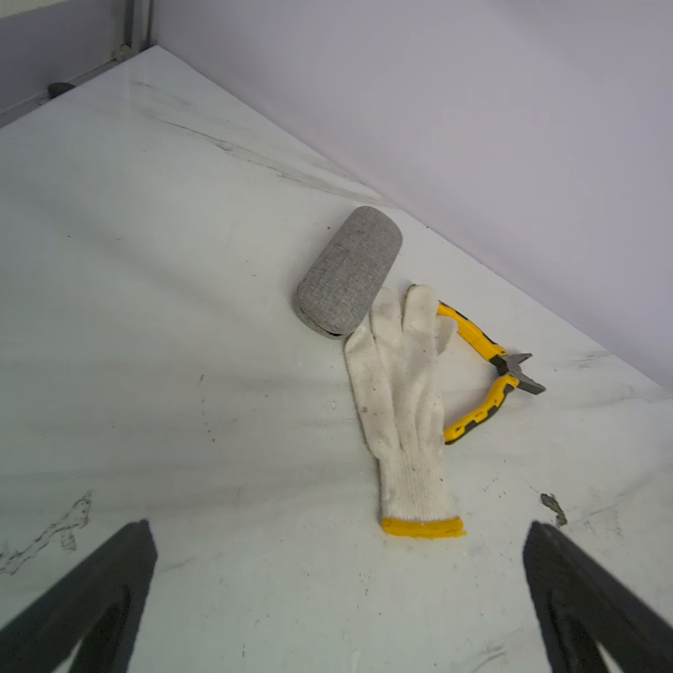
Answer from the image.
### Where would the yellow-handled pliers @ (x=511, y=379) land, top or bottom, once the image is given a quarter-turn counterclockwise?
top

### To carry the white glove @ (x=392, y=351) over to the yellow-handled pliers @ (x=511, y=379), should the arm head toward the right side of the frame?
yes

